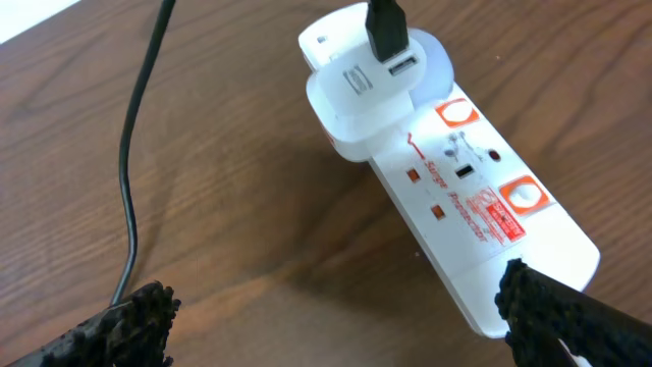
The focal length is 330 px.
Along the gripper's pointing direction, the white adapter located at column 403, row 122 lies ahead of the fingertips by 8.5 cm.
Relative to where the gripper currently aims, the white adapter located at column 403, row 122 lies 3.9 cm right and 3.1 cm up.
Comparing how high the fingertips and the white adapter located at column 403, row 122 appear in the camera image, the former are lower.
